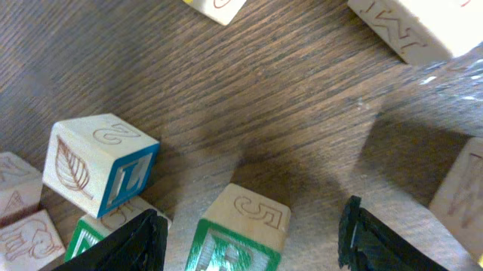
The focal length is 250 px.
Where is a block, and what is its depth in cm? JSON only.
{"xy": [101, 153], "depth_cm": 9.2}
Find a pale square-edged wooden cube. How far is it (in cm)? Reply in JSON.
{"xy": [20, 178], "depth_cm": 13.9}
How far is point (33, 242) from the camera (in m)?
0.142
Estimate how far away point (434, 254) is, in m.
0.094
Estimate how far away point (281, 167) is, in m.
0.105
